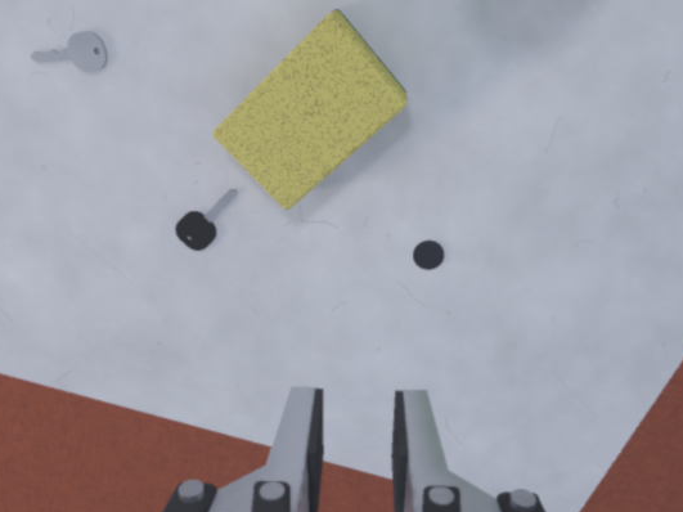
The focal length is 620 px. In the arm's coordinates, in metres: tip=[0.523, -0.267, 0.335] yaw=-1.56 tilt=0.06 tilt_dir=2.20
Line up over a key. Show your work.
Key: pixel (201, 224)
Where the gripper would land: (386, 143)
Gap right in the image ≈ -0.126 m
Gap up in the image ≈ -0.059 m
Image right, in the arm's axes = (cos(yaw), sin(yaw)) = (cos(-1.56), sin(-1.56)) = (0.011, -1.000)
Image up, in the arm's axes = (-sin(yaw), cos(yaw)) = (1.000, 0.011)
Move = gap right × image right + gap up × image up = -0.126 × (0.011, -1.000) + (-0.059) × (1.000, 0.011) = (-0.060, 0.125) m
Goal = tip + move = (0.523, -0.267) + (-0.060, 0.125) = (0.463, -0.142) m
Distance to move = √((-0.060)² + 0.125²) = 0.139 m
Lined up before the move (within 0.02 m)? 0.139 ≥ 0.02, so no
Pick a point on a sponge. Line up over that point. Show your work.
Sponge: pixel (311, 111)
Where the gripper would land: (386, 143)
Gap right in the image ≈ -0.044 m
Gap up in the image ≈ 0.025 m
Image right, in the arm's axes = (cos(yaw), sin(yaw)) = (cos(-1.56), sin(-1.56)) = (0.011, -1.000)
Image up, in the arm's axes = (-sin(yaw), cos(yaw)) = (1.000, 0.011)
Move = gap right × image right + gap up × image up = -0.044 × (0.011, -1.000) + 0.025 × (1.000, 0.011) = (0.025, 0.044) m
Goal = tip + move = (0.523, -0.267) + (0.025, 0.044) = (0.548, -0.223) m
Distance to move = √(0.025² + 0.044²) = 0.051 m
Lined up before the move (within 0.02 m)? 0.051 ≥ 0.02, so no
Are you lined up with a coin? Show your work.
Coin: pixel (428, 255)
Where the gripper would land: (386, 143)
Gap right in the image ≈ 0.032 m
Gap up in the image ≈ -0.075 m
Image right, in the arm's axes = (cos(yaw), sin(yaw)) = (cos(-1.56), sin(-1.56)) = (0.011, -1.000)
Image up, in the arm's axes = (-sin(yaw), cos(yaw)) = (1.000, 0.011)
Move = gap right × image right + gap up × image up = 0.032 × (0.011, -1.000) + (-0.075) × (1.000, 0.011) = (-0.075, -0.033) m
Goal = tip + move = (0.523, -0.267) + (-0.075, -0.033) = (0.448, -0.300) m
Distance to move = √((-0.075)² + (-0.033)²) = 0.082 m
Lined up (within 0.02 m)? 0.082 ≥ 0.02, so no
